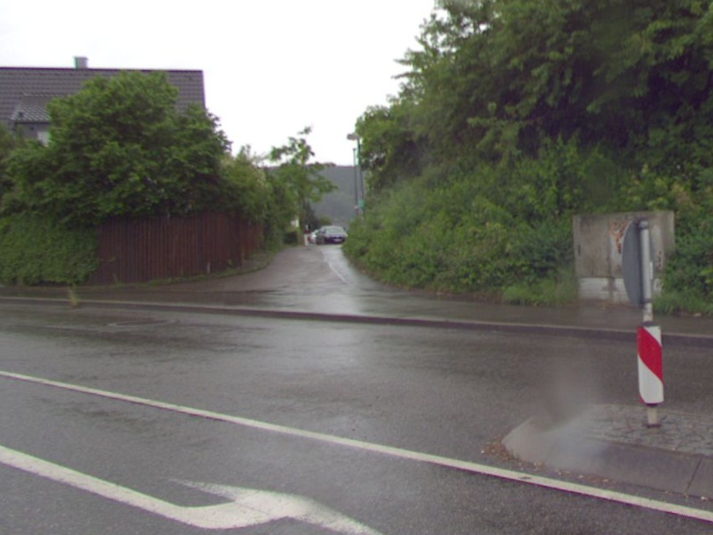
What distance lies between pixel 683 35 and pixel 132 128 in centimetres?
1457

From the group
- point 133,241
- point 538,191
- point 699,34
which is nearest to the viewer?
point 699,34

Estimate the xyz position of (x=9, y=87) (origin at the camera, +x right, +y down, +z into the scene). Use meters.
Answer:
(-15.02, -7.87, 42.45)

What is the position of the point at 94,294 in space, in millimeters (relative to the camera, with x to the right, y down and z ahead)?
(-6387, 611, 23891)

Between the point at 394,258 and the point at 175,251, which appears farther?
the point at 175,251

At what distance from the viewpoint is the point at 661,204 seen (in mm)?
15106

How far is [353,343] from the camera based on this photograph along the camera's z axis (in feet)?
40.9

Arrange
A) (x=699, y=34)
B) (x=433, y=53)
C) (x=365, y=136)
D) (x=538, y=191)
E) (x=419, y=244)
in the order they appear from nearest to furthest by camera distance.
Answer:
(x=699, y=34), (x=538, y=191), (x=419, y=244), (x=433, y=53), (x=365, y=136)

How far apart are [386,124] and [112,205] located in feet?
31.5

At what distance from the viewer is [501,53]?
17.8 metres

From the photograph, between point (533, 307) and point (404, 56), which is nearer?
point (533, 307)

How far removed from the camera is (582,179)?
54.2 feet

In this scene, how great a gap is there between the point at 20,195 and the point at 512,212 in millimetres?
13479

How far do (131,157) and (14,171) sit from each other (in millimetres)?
3314

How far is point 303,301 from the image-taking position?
18.8m

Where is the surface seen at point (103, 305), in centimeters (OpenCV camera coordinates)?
(-519, 76, 2008)

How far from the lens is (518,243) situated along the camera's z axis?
1631 centimetres

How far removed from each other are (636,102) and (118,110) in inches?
514

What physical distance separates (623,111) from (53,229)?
15.6 meters

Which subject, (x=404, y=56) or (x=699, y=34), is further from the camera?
(x=404, y=56)

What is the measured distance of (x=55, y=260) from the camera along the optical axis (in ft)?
83.0

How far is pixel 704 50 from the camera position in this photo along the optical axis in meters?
14.7

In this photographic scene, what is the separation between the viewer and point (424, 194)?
24000 mm
